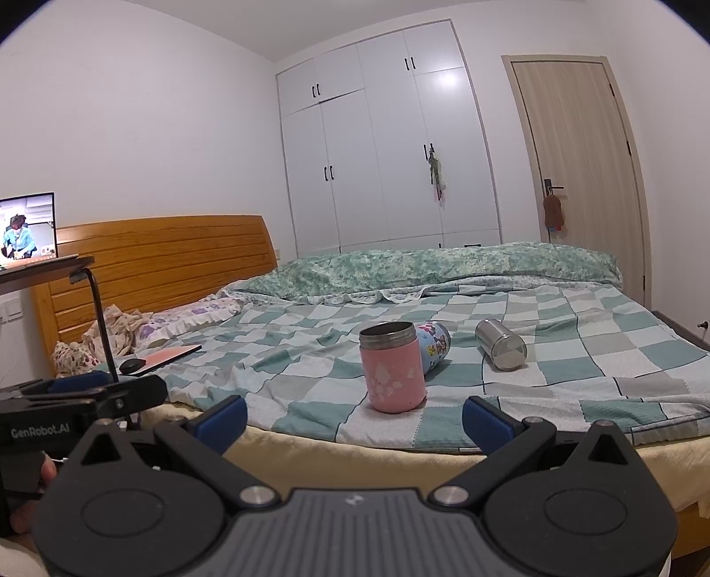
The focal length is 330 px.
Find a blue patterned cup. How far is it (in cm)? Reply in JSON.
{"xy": [433, 342], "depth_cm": 54.7}
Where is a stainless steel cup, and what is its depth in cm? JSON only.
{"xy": [500, 344], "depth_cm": 51.0}
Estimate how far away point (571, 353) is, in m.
0.502
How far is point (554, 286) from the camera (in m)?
1.012
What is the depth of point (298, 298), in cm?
145.3
